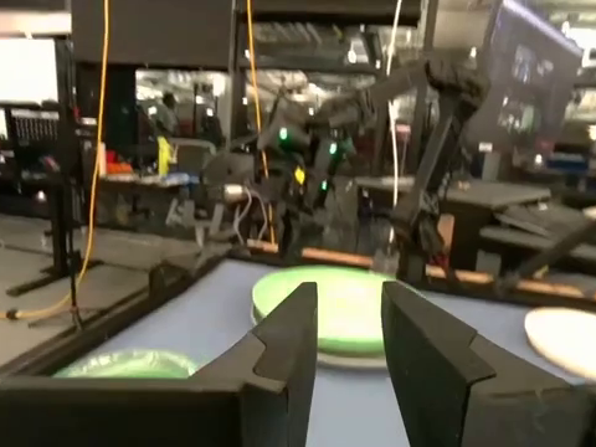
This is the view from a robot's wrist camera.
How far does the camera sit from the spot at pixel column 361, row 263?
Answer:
0.85 meters
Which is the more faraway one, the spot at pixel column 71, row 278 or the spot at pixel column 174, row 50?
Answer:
the spot at pixel column 174, row 50
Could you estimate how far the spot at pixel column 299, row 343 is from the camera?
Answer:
0.07 meters
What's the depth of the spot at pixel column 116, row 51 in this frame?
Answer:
3.57 meters
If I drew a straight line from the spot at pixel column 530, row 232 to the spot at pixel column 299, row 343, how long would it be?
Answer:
1.12 meters
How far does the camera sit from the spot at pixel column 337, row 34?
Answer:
3.48 meters
